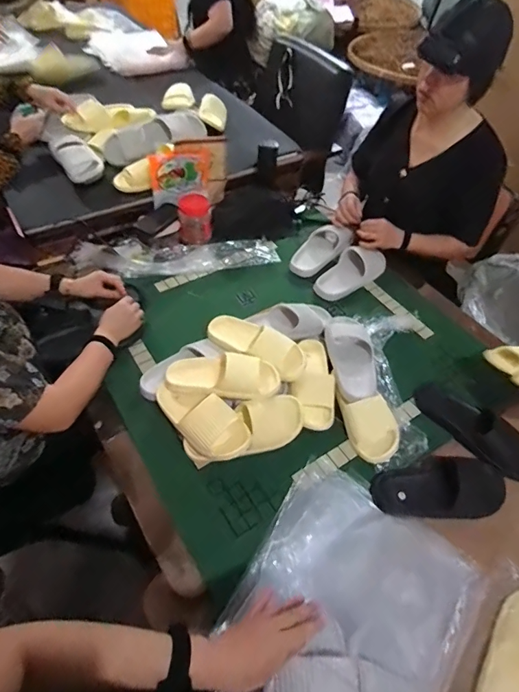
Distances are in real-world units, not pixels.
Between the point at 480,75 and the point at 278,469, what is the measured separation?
1.002 meters

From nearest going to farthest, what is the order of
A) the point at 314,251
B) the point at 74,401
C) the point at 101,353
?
the point at 74,401, the point at 101,353, the point at 314,251

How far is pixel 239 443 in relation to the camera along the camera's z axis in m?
0.780

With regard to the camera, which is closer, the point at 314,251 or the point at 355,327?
the point at 355,327

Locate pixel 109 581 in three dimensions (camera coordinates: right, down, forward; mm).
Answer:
(-380, 596, 1063)

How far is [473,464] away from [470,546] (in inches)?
5.71

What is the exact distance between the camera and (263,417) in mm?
833

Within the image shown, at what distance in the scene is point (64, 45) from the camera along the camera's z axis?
1.747 m

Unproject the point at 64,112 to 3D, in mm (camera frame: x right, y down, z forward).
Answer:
(-632, -759, 1363)

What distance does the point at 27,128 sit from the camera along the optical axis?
1204 mm

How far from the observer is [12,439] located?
850 millimetres

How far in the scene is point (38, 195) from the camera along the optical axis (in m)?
1.170

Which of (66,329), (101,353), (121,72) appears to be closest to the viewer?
(101,353)

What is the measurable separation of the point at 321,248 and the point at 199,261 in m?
0.349

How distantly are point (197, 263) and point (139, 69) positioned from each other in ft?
3.430

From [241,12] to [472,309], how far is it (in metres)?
1.529

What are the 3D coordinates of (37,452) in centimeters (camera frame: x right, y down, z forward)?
(-48.6, 23.2, 91.8)

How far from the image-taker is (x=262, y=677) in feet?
1.550

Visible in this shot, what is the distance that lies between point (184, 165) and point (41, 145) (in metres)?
0.510

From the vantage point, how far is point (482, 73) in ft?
3.189

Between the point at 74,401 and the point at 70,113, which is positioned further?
the point at 70,113

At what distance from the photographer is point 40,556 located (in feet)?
3.578

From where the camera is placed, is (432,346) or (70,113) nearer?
(432,346)
